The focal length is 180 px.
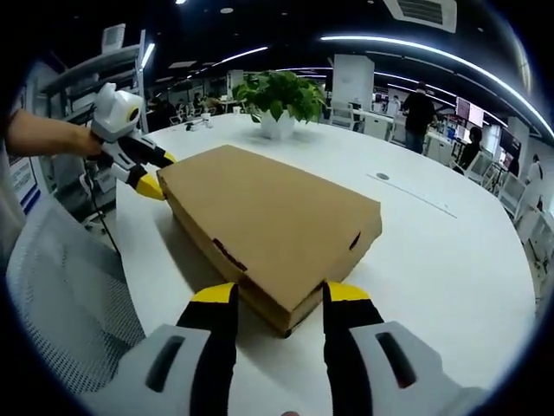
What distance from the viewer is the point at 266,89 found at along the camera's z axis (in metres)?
0.56

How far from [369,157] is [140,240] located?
0.70 metres

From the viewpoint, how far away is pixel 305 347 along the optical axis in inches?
5.30

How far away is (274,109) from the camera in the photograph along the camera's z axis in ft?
1.83

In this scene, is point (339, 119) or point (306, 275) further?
point (339, 119)

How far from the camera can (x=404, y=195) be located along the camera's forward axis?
1.223ft

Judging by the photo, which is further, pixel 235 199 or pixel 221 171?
pixel 221 171

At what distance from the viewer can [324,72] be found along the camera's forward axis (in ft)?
15.57

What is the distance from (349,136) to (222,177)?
846mm

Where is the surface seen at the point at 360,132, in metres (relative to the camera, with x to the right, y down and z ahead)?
(1.533, -1.344, 2.939)

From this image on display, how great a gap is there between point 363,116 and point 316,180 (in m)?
3.29

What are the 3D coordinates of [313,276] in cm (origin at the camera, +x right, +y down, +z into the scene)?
(2.2, 4.4, 10.4)

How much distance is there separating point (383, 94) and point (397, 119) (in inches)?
120.87

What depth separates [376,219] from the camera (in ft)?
0.53

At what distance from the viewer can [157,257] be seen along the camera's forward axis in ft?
0.72

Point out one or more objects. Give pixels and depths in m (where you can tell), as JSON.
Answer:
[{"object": "white table", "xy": [450, 260]}, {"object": "small round cap", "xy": [382, 176], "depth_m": 0.455}, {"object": "flat brown cardboard shoe box", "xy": [267, 221], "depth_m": 0.147}, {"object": "potted green plant", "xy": [277, 95], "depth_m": 0.576}, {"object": "grey mesh chair", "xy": [61, 295]}]

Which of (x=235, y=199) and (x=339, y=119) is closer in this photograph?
(x=235, y=199)

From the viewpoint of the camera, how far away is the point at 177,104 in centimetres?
504.1
